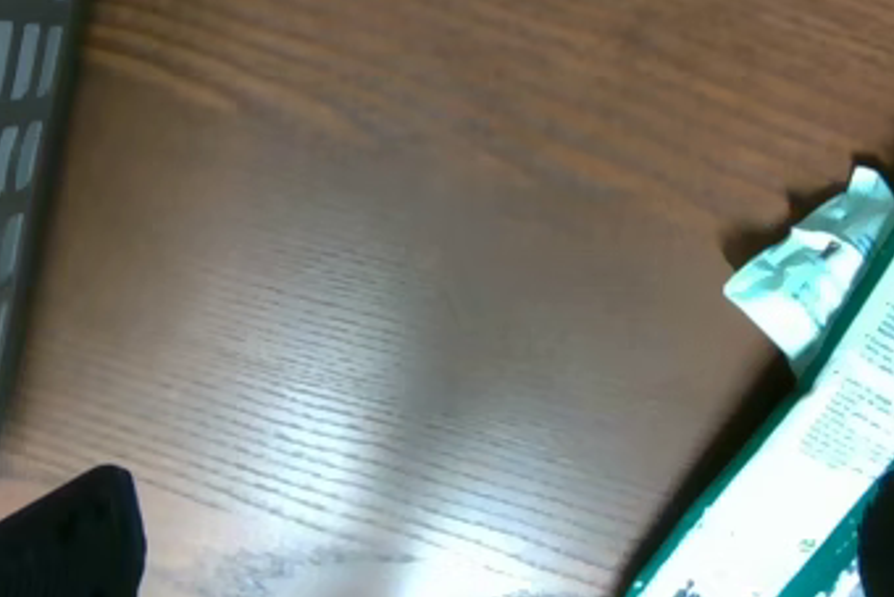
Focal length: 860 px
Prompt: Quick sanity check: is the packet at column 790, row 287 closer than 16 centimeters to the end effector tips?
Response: no

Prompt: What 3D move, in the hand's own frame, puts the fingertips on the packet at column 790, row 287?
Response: 12.5 centimeters to the right, 11.3 centimeters down, 23.6 centimeters forward

